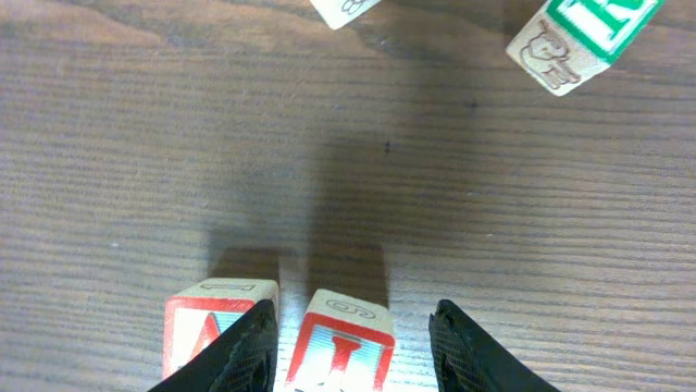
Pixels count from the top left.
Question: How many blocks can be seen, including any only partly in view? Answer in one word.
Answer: Four

Question: Can you tell how far the table seen at (325, 142) is from the camera in cm?
Answer: 14.2 centimetres

Question: Compute the norm of the vector from the spot at (461, 257) to the table seen at (325, 142). (Unit: cm)
Answer: 7.1 centimetres

Question: How far is the spot at (13, 129) from where the picture was taken in cm?
Answer: 14.5 centimetres

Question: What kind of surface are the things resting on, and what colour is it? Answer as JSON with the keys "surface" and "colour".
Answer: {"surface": "wood-grain tabletop", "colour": "brown"}

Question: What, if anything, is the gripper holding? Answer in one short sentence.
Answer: The gripper isn't holding anything, as its fingers are open.

